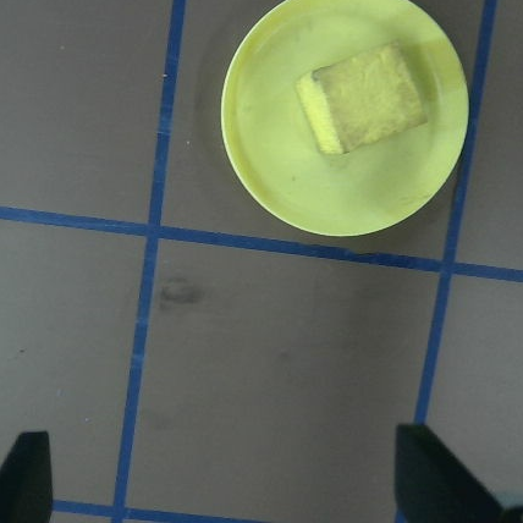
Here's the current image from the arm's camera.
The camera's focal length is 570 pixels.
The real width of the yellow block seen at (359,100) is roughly 3.3 inches.
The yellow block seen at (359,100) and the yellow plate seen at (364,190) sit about 2.7 inches from each other.
